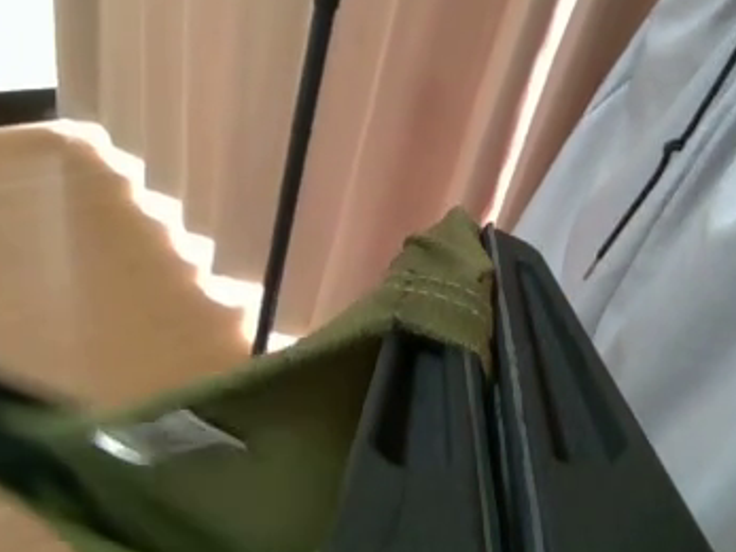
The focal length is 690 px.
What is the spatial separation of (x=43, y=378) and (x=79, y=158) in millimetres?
706

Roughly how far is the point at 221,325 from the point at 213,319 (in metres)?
0.02

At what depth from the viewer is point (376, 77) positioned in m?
0.84

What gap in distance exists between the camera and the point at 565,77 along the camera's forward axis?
2.150 ft

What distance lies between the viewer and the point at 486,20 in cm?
66.8

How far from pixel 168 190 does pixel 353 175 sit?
0.57 metres

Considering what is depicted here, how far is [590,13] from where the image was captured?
61.6 centimetres

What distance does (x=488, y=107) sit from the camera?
0.70m

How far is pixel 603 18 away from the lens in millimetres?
612

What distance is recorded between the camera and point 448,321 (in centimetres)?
10.4

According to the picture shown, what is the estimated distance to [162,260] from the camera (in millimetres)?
1454

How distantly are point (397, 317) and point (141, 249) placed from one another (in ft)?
4.74

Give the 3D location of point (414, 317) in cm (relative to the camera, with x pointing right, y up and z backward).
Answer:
(0.7, -0.6, -10.6)

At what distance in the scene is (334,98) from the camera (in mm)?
897

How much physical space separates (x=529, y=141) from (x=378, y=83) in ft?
0.73

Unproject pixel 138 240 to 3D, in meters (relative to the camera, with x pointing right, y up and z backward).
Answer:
(-0.477, 0.073, -1.495)

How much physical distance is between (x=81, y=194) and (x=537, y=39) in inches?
49.25

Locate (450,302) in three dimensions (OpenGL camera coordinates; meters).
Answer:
(0.013, -0.004, -0.108)
